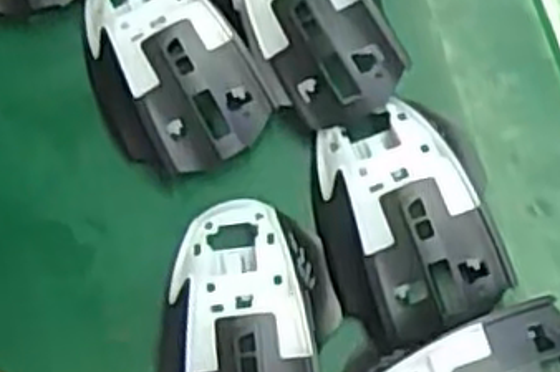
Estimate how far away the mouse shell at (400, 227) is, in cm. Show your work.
Edges: (333, 127), (428, 343)
Real size ~ 10.4 cm
Size in pixels = sqrt((428 - 333)**2 + (343 - 127)**2) = 236 px
Focal length ~ 1000 px
Distance from the camera = focal length * real size / size in pixels = 1000 * 10.4 / 236 = 44.1 cm
